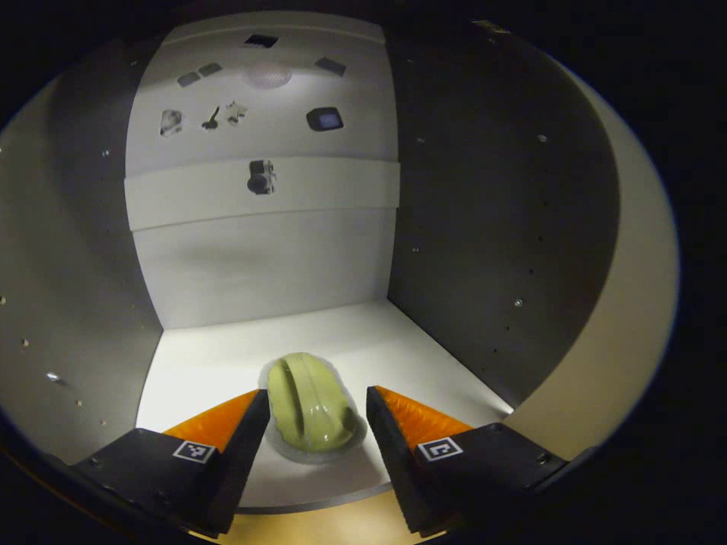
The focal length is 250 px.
the pale back panel seen at [264, 265] distance from lens:
293 mm
the white cabinet shelf seen at [196, 370] distance from lens:
202 mm
the point at [263, 203] distance from lens:
259 mm
the point at [517, 316] distance from lens:
188 mm
the point at [238, 315] distance from lens:
304 mm
